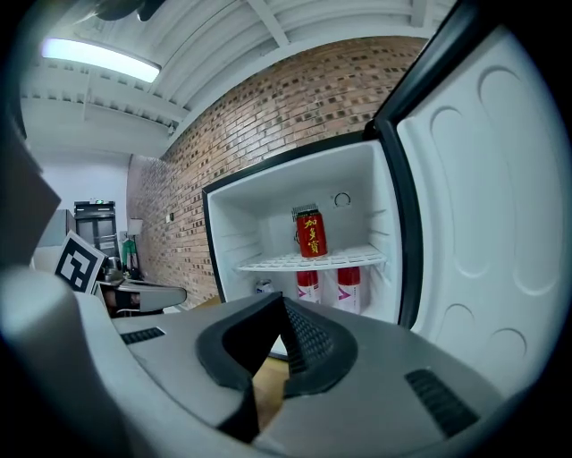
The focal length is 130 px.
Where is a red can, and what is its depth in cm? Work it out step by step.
Location: (308, 222)
Edge pixels: (308, 211), (314, 256)
Apparent span = √((314 − 308)² + (256 − 211)²) = 45 px
Real span ≈ 10.1 cm
Distance from the camera = focal length × real span / apparent span = 130 × 10.1 / 45 = 29.2 cm
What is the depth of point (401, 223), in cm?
15.8
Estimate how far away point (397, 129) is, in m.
0.11
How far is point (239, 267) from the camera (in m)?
0.33
